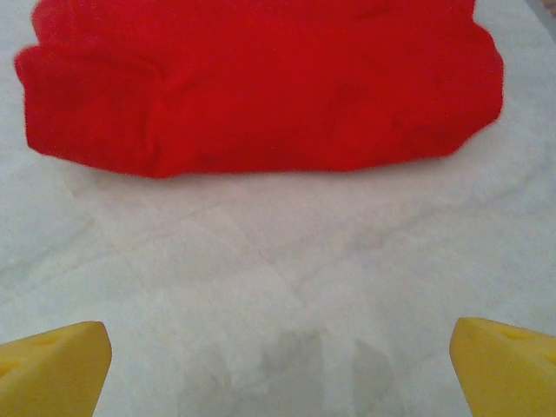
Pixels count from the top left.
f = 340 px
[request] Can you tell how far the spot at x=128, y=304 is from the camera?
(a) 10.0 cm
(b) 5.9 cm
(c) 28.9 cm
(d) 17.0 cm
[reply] d
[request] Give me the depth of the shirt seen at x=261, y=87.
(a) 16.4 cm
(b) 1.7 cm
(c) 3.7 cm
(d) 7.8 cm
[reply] a
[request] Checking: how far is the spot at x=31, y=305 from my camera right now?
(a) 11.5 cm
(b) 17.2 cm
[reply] b
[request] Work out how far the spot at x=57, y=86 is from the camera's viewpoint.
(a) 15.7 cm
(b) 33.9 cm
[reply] a
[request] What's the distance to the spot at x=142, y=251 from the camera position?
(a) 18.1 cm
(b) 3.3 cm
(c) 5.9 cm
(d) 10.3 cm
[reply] a
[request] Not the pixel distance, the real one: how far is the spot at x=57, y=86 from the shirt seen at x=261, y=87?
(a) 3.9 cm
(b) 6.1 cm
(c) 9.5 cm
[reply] c
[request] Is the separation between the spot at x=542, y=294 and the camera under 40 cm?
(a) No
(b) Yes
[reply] b
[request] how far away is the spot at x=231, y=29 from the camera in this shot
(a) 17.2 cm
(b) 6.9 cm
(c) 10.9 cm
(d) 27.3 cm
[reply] a
